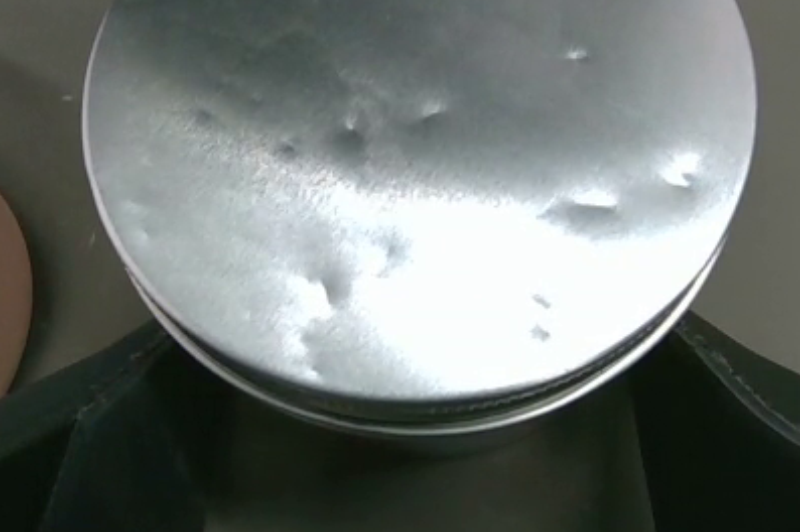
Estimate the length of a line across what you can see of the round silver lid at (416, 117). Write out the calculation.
Actual size ≈ 7.8 cm
Endpoints: (91, 173), (751, 60)
Size in pixels = √((751 - 91)² + (173 - 60)²) = 670 px
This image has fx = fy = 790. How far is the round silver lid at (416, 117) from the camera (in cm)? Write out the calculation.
Distance from the camera = focal length · actual size / size in pixels = 790 · 7.8 / 670 = 9.2 cm
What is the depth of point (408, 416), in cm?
8.5
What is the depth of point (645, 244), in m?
0.085
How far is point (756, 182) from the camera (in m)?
0.162
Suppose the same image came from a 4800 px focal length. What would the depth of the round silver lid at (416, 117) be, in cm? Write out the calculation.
Distance from the camera = focal length · actual size / size in pixels = 4800 · 7.8 / 670 = 55.9 cm
